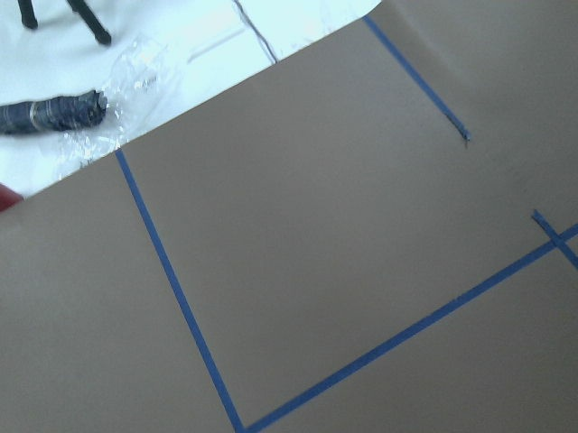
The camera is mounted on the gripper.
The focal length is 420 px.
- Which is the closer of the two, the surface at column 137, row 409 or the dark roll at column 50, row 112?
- The surface at column 137, row 409.
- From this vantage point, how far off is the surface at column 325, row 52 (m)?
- Approximately 0.602 m.
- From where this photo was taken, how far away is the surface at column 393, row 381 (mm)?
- Approximately 438 mm.
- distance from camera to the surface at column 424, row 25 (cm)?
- Approximately 59.7 cm.
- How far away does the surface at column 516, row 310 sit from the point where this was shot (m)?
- Approximately 0.448 m.
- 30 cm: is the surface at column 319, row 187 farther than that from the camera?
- Yes.
